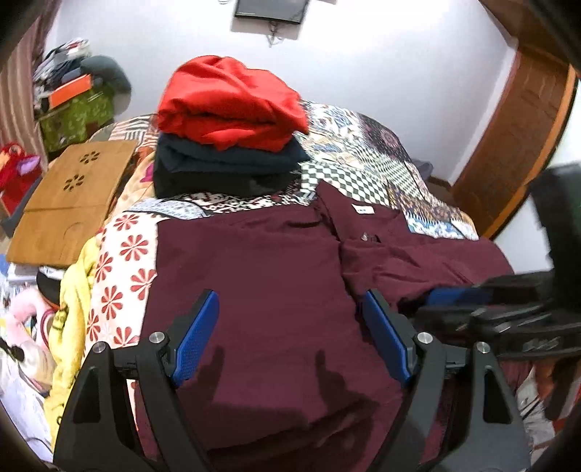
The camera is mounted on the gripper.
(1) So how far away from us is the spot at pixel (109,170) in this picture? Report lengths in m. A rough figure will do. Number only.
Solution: 0.45
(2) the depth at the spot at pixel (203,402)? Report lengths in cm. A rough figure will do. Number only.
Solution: 13
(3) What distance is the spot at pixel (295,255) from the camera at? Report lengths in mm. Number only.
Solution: 262
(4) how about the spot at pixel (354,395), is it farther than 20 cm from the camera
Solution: no
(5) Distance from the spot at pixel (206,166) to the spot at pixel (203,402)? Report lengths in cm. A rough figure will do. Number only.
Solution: 29
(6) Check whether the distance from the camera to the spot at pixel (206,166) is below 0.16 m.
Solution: no
